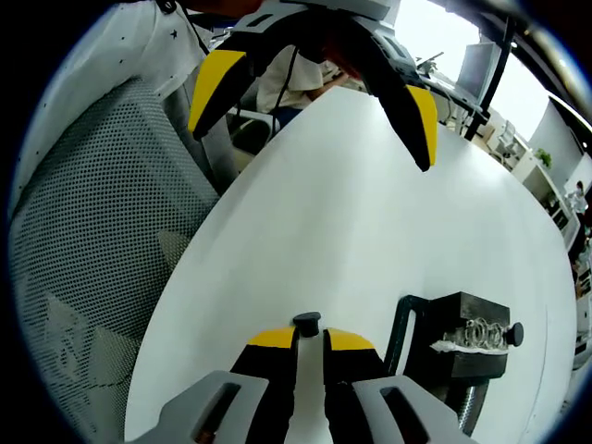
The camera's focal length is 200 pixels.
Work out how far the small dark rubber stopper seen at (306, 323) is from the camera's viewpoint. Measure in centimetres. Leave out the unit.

11.8

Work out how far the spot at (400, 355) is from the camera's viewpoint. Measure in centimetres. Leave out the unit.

11.4

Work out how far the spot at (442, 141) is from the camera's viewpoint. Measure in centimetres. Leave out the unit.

31.1

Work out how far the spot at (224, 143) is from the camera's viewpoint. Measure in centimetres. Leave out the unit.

26.0

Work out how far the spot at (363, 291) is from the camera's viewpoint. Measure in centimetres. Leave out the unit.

14.3

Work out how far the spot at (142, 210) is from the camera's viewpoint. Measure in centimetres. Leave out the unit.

12.4

